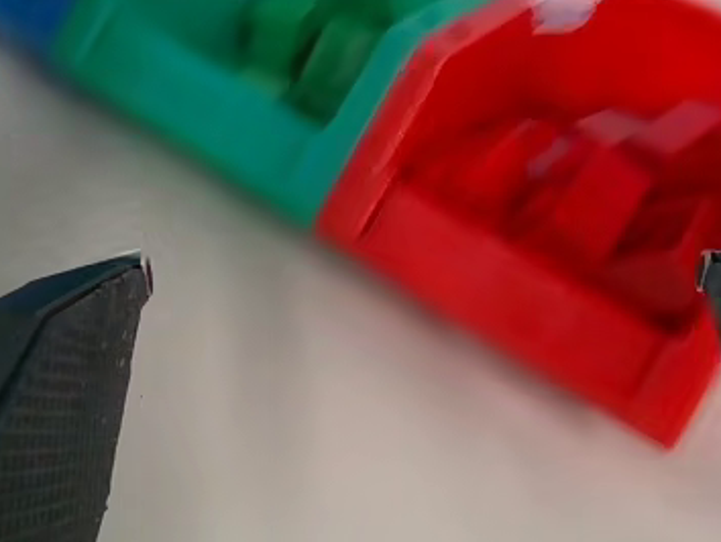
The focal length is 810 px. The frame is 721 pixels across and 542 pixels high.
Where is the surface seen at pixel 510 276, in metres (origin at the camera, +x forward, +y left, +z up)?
(0.243, -0.045, -0.001)

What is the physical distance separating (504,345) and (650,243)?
0.174 ft

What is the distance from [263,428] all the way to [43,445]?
0.518 feet

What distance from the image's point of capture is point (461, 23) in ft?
0.870

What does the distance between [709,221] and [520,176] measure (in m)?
0.058

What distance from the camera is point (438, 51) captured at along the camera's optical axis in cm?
25.0

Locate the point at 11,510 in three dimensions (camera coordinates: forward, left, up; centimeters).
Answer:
(6.7, 2.8, -1.9)

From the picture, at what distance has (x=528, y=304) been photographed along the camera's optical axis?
0.242 metres

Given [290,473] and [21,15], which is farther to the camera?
[21,15]

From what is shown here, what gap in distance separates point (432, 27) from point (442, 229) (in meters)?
0.067

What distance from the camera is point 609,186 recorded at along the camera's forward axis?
23.4cm

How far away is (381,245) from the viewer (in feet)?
0.834

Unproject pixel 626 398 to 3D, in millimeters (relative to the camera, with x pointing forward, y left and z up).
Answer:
(231, -76, -36)

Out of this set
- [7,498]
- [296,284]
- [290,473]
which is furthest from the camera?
[296,284]

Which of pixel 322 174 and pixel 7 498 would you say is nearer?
pixel 7 498

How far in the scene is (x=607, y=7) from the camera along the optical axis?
32.9 centimetres

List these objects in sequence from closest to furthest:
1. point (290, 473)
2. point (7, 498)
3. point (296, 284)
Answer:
point (7, 498) < point (290, 473) < point (296, 284)

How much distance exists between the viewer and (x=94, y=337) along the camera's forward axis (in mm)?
85

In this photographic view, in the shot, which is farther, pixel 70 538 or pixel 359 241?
pixel 359 241

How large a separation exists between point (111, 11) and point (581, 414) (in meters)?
0.208

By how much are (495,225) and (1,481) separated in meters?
0.201

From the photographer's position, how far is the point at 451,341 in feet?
0.852

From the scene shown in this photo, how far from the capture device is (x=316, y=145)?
258 mm
